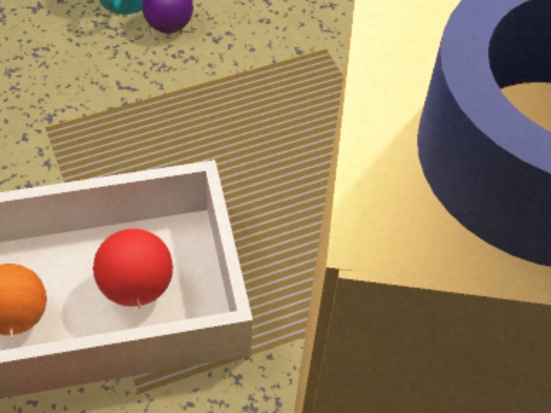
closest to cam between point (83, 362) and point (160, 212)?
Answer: Point (83, 362).
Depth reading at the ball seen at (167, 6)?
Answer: 45 inches.
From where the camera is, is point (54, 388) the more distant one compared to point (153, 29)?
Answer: No.
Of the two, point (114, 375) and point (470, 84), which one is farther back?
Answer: Point (114, 375).
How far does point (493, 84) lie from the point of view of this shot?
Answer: 12 inches.
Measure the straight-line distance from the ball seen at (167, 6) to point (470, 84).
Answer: 34 inches.
